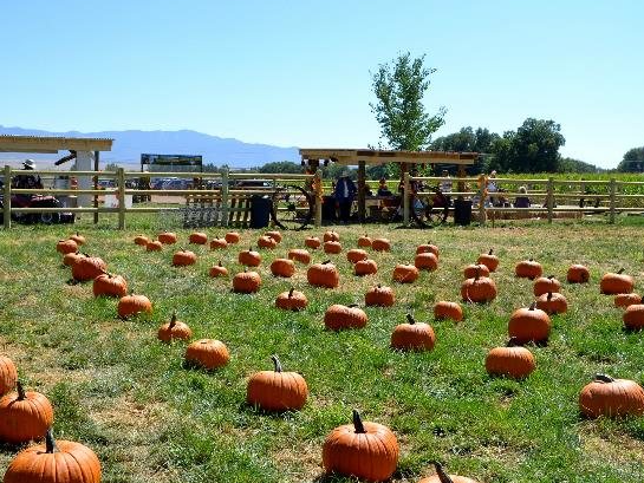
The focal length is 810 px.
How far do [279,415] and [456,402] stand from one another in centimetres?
127

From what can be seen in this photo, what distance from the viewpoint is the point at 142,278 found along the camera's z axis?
11.7 metres

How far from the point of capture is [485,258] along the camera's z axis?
13108 mm

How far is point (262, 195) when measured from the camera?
861 inches

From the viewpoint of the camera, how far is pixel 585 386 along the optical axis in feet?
18.7

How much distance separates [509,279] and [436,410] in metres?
6.94

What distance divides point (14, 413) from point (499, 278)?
8609 millimetres

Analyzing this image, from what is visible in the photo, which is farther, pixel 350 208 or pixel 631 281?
pixel 350 208

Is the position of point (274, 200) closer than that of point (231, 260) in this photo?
No

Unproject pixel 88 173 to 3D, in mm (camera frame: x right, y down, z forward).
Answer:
(-5643, -1659, 19909)

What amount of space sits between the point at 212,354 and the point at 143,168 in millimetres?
39547

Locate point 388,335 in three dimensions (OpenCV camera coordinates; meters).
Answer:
(0.66, 0.94, 8.07)

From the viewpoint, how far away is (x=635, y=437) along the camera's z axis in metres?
5.15

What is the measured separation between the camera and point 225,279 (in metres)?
11.8

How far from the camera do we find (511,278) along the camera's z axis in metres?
12.4

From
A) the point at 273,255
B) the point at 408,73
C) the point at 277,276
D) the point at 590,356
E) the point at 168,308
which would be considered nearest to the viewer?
the point at 590,356

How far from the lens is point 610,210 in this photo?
25.4 m

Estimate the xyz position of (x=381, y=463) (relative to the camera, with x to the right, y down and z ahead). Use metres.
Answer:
(0.33, 1.23, 4.52)

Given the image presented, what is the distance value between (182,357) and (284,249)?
27.5ft

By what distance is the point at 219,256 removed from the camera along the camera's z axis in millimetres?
14094

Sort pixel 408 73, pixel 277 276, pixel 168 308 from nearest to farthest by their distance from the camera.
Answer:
pixel 168 308
pixel 277 276
pixel 408 73

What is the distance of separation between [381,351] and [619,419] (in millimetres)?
2475

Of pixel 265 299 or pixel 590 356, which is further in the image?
pixel 265 299
